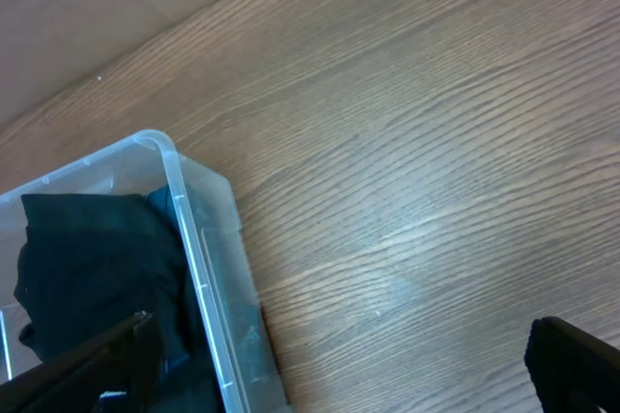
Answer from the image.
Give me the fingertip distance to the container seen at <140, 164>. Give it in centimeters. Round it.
37
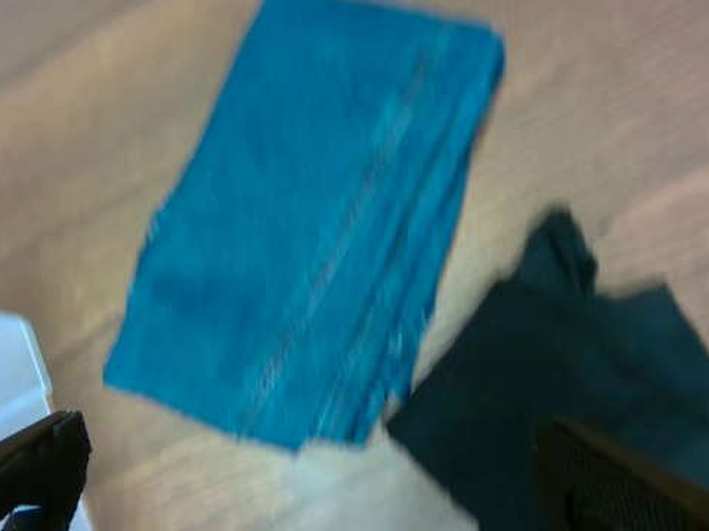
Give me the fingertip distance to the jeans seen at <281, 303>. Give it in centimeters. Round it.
22
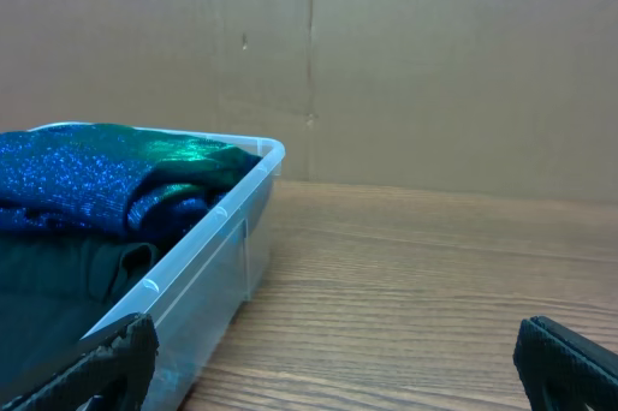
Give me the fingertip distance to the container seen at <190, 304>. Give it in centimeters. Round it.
19
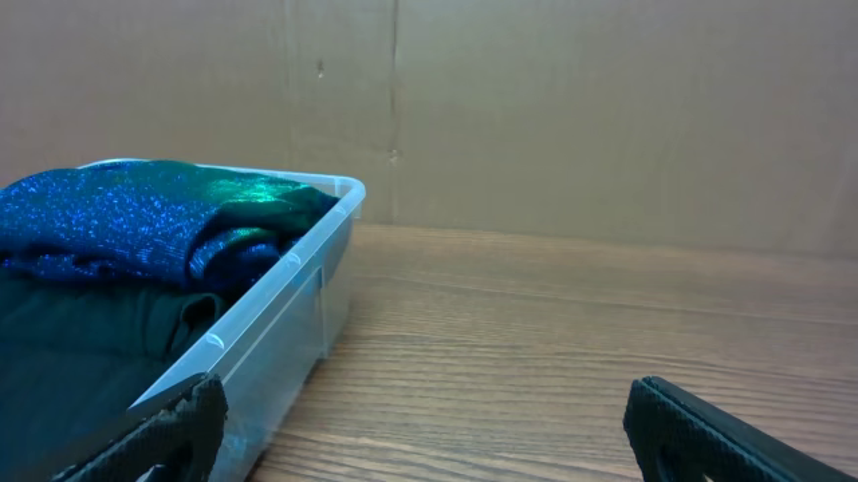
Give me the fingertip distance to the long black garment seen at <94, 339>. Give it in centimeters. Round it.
22
